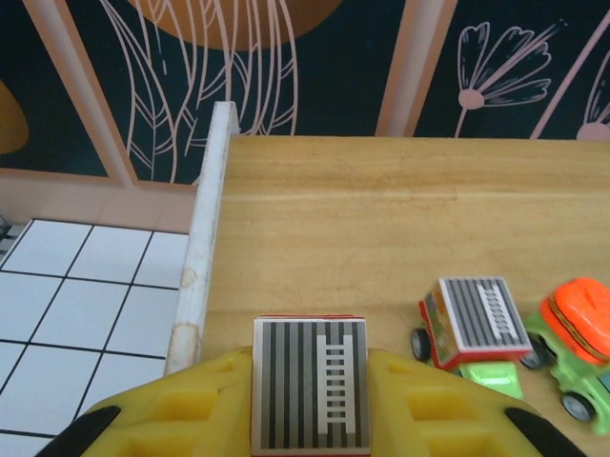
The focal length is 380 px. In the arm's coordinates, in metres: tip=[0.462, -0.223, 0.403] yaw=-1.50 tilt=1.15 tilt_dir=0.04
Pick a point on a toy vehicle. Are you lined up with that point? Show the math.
Toy vehicle: at (311, 389)
Where the gripper would land, going straight down: (308, 367)
Error right in the image ≈ -0.001 m
Error up in the image ≈ -0.009 m
Image right, in the arm's axes = (cos(yaw), sin(yaw)) = (cos(-1.50), sin(-1.50)) = (0.071, -0.997)
Image up, in the arm's axes = (-sin(yaw), cos(yaw)) = (0.997, 0.071)
Move = error right × image right + error up × image up = -0.001 × (0.071, -0.997) + (-0.009) × (0.997, 0.071) = (-0.009, 0.000) m
New position = tip + move = (0.462, -0.223) + (-0.009, 0.000) = (0.453, -0.223) m
Length of the move = √((-0.009)² + 0.000²) = 0.009 m
Lined up (within 0.02 m)? 0.009 < 0.02, so yes
